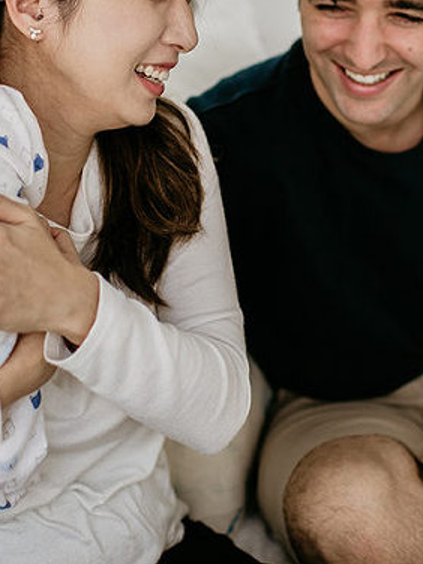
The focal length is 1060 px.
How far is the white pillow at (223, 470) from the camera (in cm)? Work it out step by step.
Endpoints: (254, 362), (217, 531)
Physical size ≈ 25.7 cm
Size in the image = √((254 − 217)² + (531 − 362)²) = 173 px
Depth = focal length × physical size / size in the image = 1060 × 25.7 / 173 = 157.5 cm
